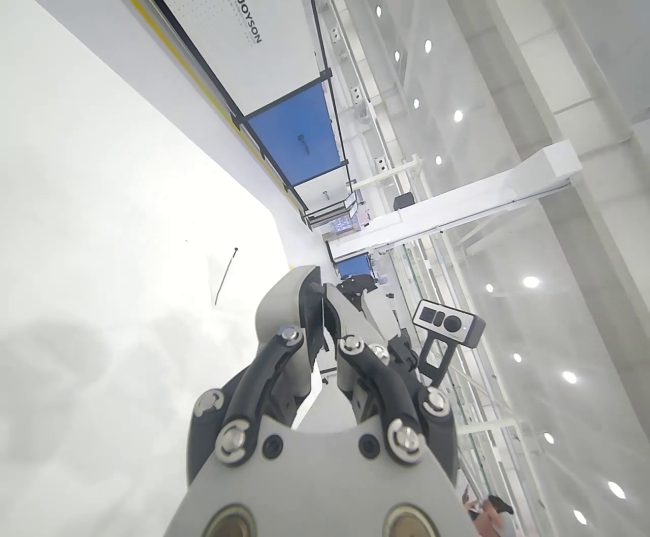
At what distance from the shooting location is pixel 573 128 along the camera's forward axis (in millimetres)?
2371

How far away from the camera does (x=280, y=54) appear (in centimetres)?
140.4

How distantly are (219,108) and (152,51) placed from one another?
0.482 meters

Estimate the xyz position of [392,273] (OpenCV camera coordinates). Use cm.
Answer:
(138.2, -1.2, 428.4)

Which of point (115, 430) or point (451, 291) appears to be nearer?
point (115, 430)

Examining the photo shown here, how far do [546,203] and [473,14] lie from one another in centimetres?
257.4

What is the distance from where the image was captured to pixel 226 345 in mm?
340

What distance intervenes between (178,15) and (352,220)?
2285 mm

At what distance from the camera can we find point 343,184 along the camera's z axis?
2442 millimetres

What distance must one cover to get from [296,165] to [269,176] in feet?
0.907

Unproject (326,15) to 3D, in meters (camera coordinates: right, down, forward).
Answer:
(0.109, -4.158, 3.656)

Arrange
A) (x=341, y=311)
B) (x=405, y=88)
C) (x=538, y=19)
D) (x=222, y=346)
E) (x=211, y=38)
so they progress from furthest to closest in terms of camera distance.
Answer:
(x=405, y=88) > (x=538, y=19) > (x=211, y=38) > (x=222, y=346) > (x=341, y=311)

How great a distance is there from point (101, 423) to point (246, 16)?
1878 mm

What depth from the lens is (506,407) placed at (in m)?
3.565

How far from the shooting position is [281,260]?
618 mm

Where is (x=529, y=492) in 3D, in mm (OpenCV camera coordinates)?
(3309, 3440, 3564)

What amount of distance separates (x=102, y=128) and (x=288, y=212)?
82.43 inches

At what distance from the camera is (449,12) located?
3092 mm

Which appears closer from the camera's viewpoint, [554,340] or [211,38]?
[211,38]

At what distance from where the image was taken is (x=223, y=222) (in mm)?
431

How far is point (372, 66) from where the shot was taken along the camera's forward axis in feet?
13.452

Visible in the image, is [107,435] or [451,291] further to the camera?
[451,291]

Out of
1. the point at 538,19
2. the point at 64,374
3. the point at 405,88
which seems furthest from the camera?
the point at 405,88
